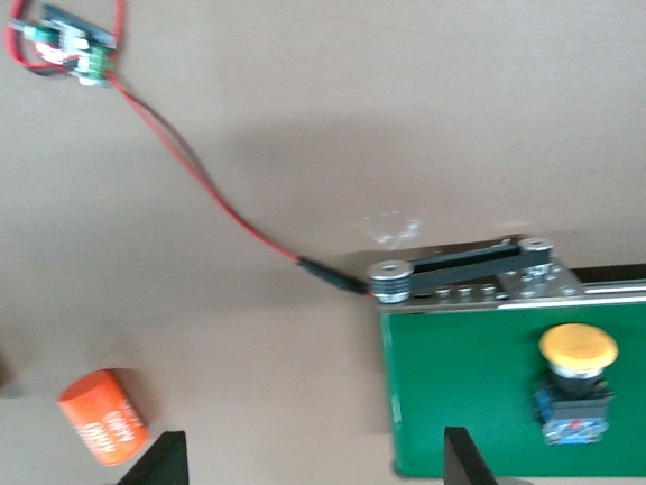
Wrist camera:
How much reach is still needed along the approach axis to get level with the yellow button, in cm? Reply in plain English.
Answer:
Looks like 10.1 centimetres.
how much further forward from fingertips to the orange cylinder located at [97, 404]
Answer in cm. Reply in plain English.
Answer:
About 22.4 centimetres along the axis.
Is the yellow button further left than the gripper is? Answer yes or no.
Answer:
No.
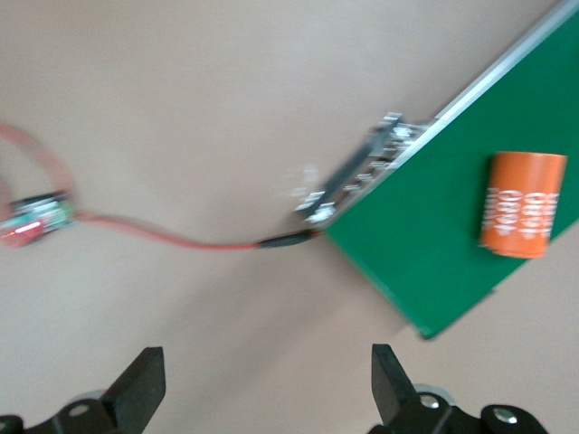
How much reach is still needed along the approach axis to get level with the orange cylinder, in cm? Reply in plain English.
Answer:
Looks like 11.7 centimetres.
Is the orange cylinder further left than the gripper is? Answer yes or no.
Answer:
No.
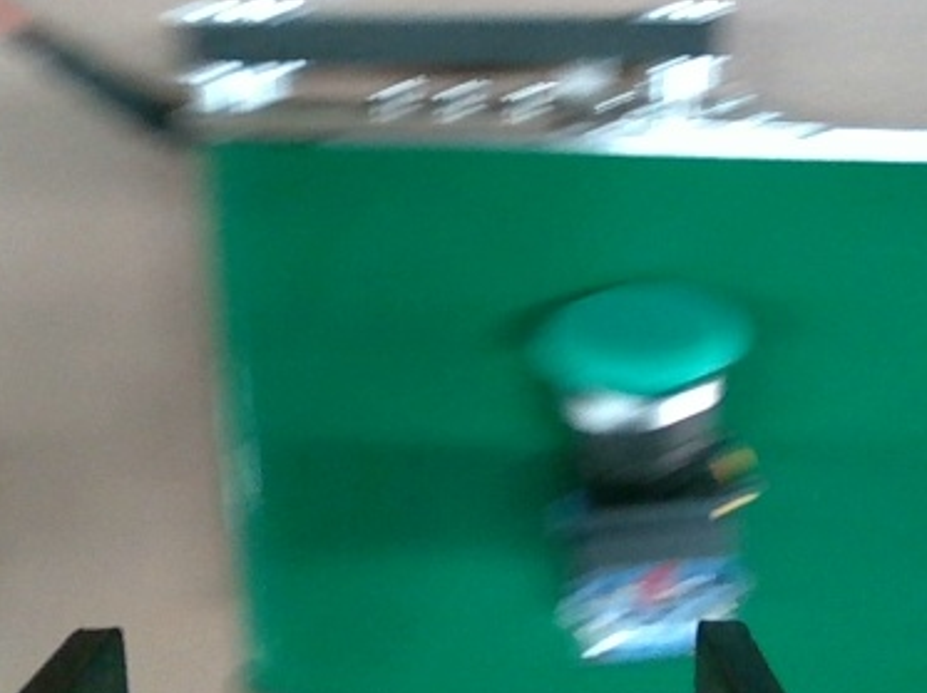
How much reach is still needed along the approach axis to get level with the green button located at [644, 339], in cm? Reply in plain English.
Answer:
Looks like 5.2 centimetres.
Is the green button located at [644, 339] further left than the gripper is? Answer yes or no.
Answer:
No.
